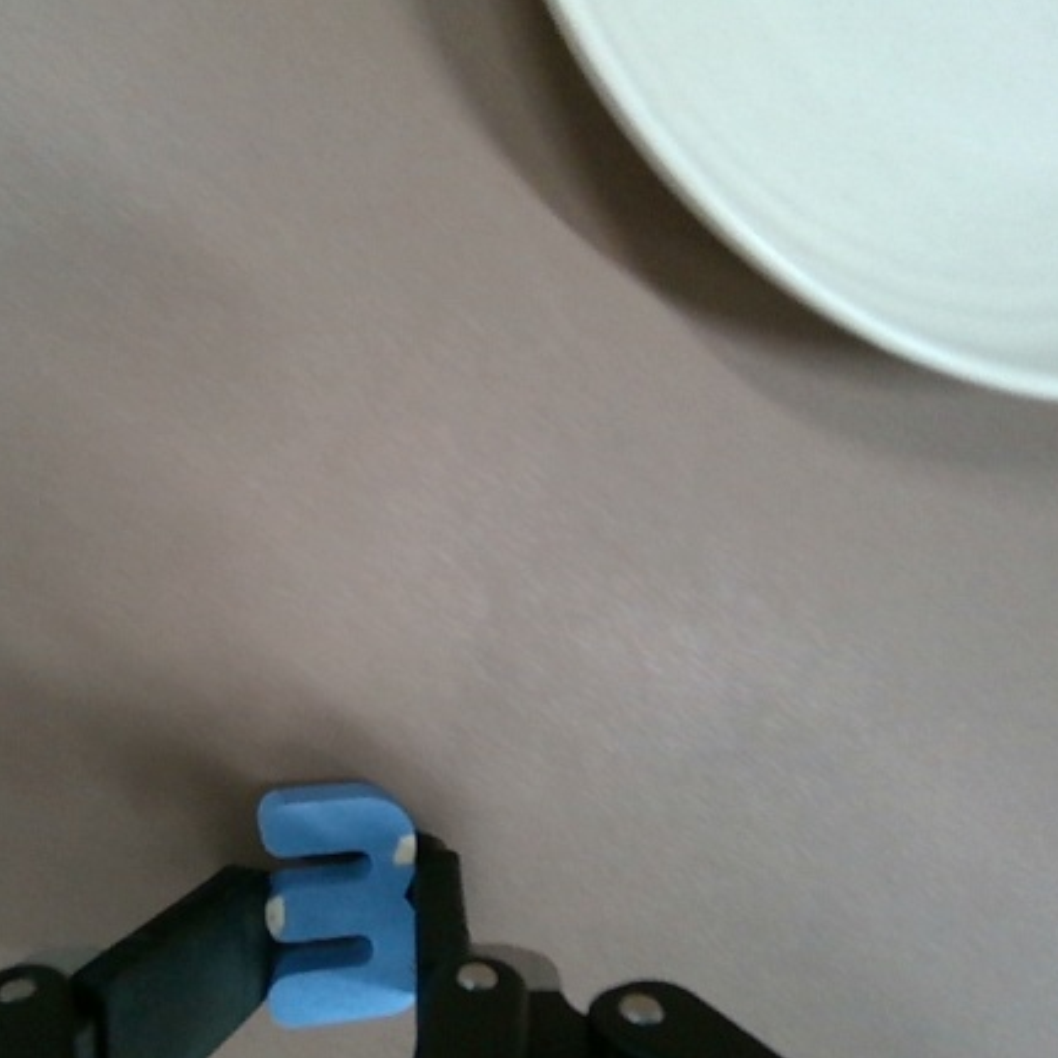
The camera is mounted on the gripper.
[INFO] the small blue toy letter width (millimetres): 22
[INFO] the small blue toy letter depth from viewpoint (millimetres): 146
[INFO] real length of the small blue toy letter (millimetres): 37
